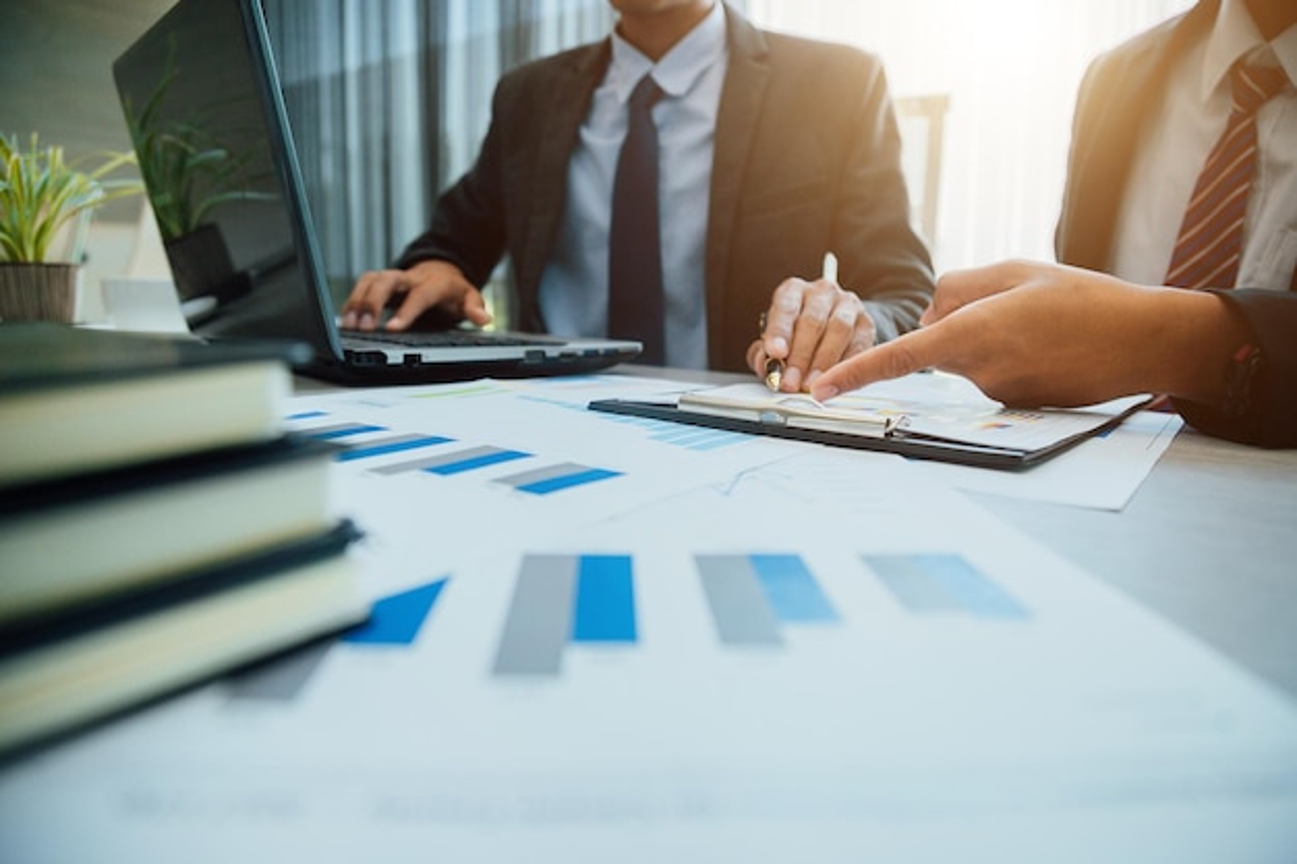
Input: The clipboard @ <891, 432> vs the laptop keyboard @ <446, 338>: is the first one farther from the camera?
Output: No.
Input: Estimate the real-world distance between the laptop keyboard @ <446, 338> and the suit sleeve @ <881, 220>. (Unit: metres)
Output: Just about 0.600 metres.
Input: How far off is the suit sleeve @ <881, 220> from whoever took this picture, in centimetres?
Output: 109.9 centimetres or so.
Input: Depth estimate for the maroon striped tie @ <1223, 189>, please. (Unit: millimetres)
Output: The maroon striped tie @ <1223, 189> sits about 881 millimetres away.
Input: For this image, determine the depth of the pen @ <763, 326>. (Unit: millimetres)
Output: Roughly 701 millimetres.
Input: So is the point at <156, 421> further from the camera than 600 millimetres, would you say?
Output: No.
